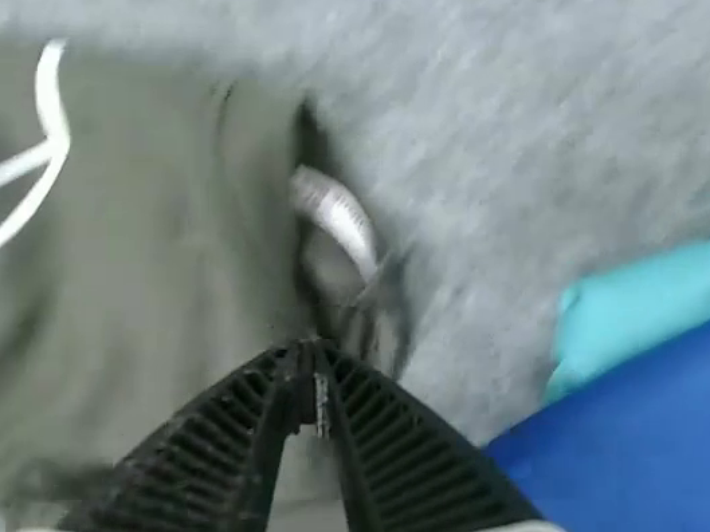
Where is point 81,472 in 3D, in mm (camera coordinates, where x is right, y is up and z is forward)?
(-92, -69, 203)

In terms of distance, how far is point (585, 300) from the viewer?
0.179 meters

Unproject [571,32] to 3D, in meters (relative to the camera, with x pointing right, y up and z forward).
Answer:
(0.061, 0.066, 0.175)

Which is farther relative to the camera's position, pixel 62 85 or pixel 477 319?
pixel 477 319

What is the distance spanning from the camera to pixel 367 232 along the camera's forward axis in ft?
0.632

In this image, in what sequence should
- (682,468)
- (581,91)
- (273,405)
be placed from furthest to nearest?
1. (581,91)
2. (682,468)
3. (273,405)

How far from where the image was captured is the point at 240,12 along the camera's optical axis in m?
0.173

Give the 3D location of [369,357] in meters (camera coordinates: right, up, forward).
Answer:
(0.005, -0.031, 0.205)

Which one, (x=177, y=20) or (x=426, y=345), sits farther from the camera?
(x=426, y=345)

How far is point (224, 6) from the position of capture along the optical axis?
0.568 feet

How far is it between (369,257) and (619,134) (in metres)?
0.083

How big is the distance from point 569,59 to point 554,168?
0.031 m

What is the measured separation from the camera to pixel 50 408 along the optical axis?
19.9 cm

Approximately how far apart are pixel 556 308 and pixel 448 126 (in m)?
0.070

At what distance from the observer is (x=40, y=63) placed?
17.4 centimetres

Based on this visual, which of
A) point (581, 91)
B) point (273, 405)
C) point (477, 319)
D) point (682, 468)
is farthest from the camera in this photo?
point (477, 319)

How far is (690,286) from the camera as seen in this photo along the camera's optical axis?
175mm

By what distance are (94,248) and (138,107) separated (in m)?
0.045

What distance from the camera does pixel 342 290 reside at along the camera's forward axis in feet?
0.649

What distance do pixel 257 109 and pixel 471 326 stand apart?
0.319 ft

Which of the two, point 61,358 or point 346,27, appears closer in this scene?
point 346,27

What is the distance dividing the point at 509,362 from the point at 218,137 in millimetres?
119

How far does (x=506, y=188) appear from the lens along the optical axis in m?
0.188
